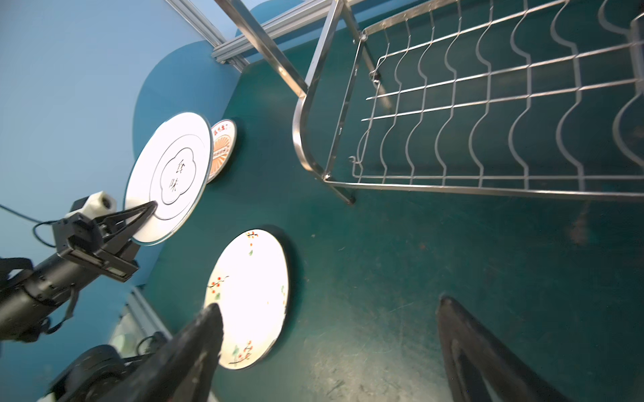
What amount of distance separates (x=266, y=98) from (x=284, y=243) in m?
0.397

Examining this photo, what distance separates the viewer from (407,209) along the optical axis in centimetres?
30.0

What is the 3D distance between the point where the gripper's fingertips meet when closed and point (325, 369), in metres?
0.251

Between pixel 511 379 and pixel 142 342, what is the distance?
0.652 meters

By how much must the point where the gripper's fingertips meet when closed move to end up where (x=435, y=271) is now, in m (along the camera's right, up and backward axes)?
(0.128, -0.041, -0.163)

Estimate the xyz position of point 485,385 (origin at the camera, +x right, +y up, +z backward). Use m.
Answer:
(0.056, -0.065, -0.078)

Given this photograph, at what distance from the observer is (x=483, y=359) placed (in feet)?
0.227

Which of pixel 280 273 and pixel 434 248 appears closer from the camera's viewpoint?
pixel 434 248

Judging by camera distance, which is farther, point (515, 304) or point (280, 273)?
point (280, 273)

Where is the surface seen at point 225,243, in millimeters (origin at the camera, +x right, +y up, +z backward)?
(-210, -117, -483)

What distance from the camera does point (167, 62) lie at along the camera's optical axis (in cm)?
64.1

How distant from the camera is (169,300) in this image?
1.708ft

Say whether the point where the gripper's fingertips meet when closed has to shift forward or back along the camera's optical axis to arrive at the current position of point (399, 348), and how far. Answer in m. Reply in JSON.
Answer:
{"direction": "forward", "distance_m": 0.154}

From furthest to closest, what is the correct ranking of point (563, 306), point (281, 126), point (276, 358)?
1. point (281, 126)
2. point (276, 358)
3. point (563, 306)

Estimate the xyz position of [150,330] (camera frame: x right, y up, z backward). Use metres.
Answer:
(-0.395, -0.311, -0.514)

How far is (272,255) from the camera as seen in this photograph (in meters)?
0.381

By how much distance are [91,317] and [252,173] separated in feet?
1.798

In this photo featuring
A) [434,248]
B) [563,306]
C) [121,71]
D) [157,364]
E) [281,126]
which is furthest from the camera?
[121,71]

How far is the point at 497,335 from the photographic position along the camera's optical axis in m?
0.211

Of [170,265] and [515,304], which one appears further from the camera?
[170,265]

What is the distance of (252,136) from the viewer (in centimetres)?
58.4

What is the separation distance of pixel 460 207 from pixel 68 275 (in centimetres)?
48.7

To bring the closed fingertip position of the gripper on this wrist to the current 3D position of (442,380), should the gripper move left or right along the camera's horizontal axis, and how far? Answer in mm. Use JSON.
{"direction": "right", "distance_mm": 117}

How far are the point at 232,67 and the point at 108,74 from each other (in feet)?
1.112

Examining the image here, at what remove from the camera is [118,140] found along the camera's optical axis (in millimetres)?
576

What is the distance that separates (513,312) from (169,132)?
1.713 feet

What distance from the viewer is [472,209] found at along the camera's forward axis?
26.0cm
